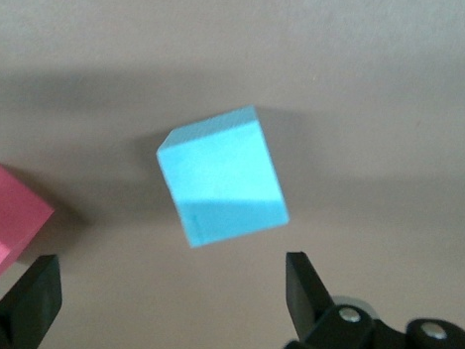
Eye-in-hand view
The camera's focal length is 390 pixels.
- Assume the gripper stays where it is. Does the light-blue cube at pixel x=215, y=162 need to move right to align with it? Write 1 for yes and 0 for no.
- 0
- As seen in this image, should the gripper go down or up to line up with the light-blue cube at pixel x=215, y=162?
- Up
